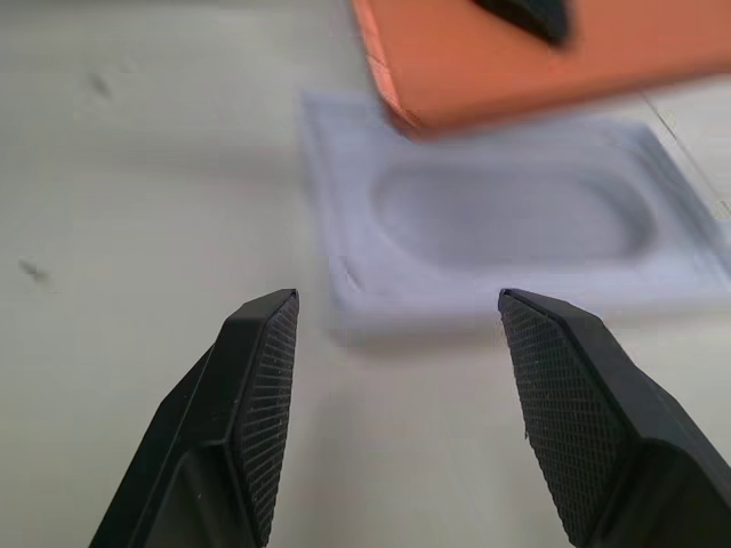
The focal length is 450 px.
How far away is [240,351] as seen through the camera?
69 millimetres

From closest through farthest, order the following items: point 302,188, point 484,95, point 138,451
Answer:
point 138,451 → point 484,95 → point 302,188

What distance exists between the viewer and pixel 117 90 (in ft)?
0.59

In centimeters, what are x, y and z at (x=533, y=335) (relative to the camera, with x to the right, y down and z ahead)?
(3.2, 1.1, 8.2)

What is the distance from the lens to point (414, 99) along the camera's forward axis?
0.400ft

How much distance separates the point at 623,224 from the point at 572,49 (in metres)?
0.11

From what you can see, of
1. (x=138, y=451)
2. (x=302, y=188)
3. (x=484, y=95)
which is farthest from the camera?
(x=302, y=188)

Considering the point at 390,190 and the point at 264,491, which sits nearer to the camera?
the point at 264,491

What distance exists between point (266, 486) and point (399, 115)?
9.5 centimetres

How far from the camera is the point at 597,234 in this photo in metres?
0.20

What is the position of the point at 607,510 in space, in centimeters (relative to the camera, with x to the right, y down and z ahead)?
(3.4, 3.2, 6.1)

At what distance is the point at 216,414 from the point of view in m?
0.06

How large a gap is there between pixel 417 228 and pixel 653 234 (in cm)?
12.0

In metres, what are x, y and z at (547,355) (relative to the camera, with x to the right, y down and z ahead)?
(0.032, 0.014, 0.077)

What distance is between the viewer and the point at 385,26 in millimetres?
130

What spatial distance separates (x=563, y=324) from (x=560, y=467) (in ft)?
0.08

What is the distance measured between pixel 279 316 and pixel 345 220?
0.09 meters

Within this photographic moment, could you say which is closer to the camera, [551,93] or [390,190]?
[551,93]

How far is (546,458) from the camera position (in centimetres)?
7.7

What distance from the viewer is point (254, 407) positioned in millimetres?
65

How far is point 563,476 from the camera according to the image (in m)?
0.07

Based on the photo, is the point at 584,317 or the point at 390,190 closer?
the point at 584,317
